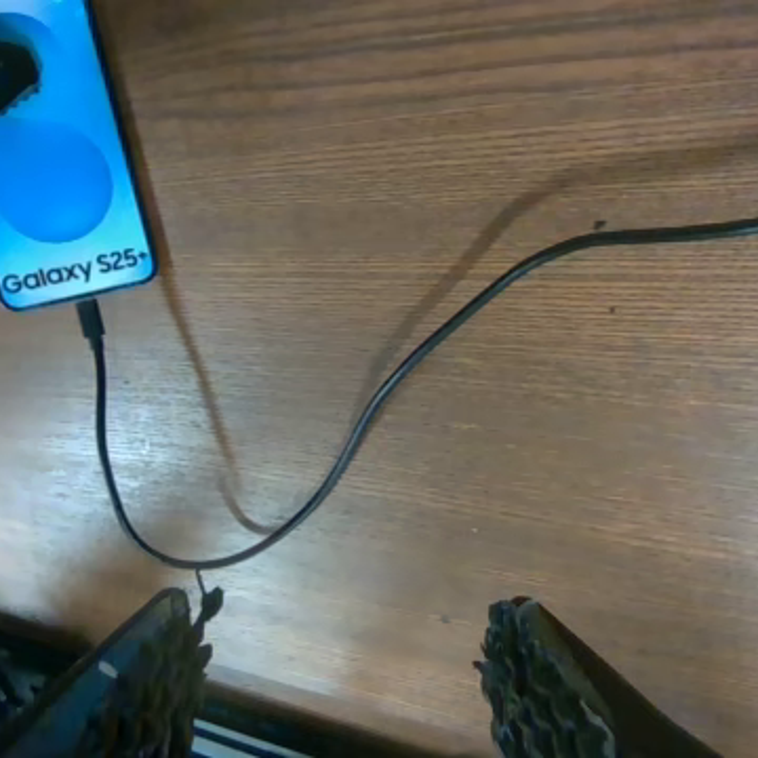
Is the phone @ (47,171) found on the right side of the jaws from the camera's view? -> no
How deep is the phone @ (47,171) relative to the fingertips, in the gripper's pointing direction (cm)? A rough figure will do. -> 26
